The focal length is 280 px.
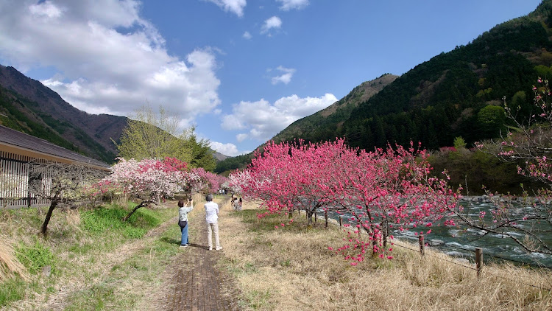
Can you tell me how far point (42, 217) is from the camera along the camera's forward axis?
935cm

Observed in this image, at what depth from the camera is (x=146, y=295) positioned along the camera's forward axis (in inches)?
216

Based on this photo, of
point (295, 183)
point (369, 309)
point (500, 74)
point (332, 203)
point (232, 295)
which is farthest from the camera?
point (500, 74)

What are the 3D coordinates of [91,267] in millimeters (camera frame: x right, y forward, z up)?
(-4566, 6914, -2780)

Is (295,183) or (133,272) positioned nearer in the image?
(133,272)

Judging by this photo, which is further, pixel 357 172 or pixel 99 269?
pixel 357 172

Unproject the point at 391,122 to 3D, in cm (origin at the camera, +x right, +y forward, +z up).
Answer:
(3153, 7594, 891)

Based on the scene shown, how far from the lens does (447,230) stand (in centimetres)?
1616

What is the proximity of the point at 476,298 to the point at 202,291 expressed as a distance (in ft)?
16.5

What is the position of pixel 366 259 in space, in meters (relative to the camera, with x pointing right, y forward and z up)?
(2.47, 7.59, -2.83)

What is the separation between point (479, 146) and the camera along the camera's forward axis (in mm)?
5516

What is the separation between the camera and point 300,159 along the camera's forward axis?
1424 cm

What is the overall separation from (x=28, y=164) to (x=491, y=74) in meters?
99.2

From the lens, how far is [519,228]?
4.38 metres

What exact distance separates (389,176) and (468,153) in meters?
39.0

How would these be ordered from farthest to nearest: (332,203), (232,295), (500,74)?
(500,74)
(332,203)
(232,295)

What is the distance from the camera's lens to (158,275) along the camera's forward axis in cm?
666

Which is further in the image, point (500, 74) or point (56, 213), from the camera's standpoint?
point (500, 74)

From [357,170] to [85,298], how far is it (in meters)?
7.00

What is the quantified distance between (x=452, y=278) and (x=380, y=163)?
198 inches

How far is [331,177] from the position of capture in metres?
9.55

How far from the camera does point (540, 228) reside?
1669cm

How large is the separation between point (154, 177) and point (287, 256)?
8046mm
